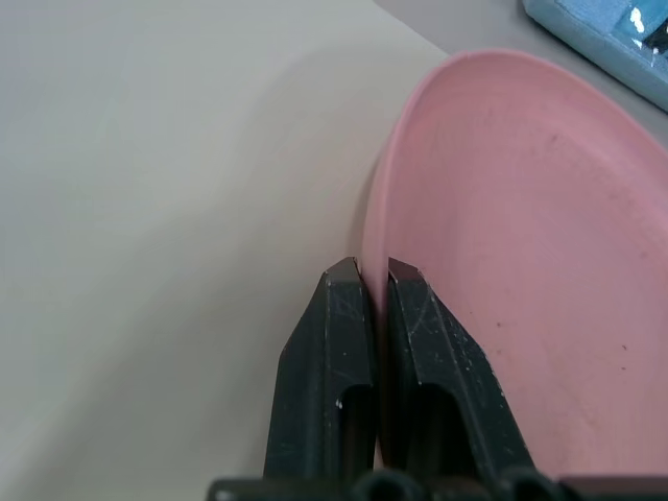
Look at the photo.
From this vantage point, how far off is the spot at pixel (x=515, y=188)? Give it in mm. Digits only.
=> 156
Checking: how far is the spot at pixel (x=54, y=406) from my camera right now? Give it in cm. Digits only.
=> 7.9
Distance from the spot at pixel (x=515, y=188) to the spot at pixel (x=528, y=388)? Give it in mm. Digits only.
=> 74
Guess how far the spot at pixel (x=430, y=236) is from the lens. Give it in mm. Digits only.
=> 122
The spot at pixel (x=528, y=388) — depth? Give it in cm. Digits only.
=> 12.0
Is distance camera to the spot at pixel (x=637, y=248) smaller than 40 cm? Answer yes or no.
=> yes
